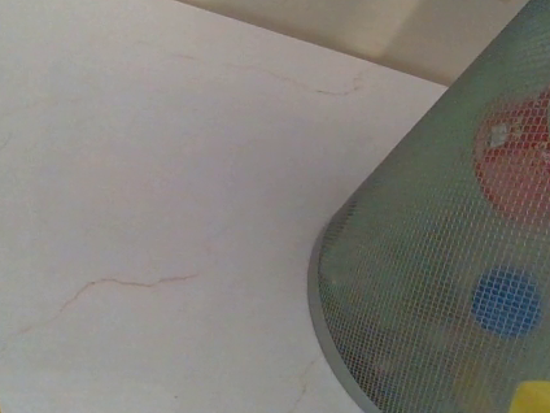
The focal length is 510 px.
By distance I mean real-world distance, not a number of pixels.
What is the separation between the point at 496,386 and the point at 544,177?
107 mm

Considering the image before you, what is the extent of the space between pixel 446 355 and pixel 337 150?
0.813 ft

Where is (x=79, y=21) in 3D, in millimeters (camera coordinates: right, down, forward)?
(-163, -154, 418)

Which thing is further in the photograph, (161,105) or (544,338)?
(161,105)

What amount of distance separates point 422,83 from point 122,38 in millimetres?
338

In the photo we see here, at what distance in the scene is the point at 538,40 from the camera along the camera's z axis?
0.224 meters

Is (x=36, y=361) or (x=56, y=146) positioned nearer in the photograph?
(x=36, y=361)

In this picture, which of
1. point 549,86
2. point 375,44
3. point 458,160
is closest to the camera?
point 549,86

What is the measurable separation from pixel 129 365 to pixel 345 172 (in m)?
0.258

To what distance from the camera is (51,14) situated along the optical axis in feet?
1.340

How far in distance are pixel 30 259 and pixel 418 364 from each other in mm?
239

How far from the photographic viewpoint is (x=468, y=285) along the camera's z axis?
251 mm

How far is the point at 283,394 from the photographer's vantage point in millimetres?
336

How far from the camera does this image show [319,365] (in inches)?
14.10

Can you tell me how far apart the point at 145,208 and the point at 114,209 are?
2.2 centimetres

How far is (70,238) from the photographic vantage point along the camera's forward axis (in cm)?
32.4

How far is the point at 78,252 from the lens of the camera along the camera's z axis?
322mm

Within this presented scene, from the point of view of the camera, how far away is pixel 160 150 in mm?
389

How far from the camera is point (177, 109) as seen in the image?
0.417 metres

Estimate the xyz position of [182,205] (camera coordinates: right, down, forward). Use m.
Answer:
(-0.069, 0.000, 0.374)

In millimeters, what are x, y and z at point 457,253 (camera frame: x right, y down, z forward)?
(90, 24, 258)

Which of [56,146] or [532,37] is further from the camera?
[56,146]

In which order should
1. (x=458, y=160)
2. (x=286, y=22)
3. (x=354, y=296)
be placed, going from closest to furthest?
(x=458, y=160)
(x=354, y=296)
(x=286, y=22)
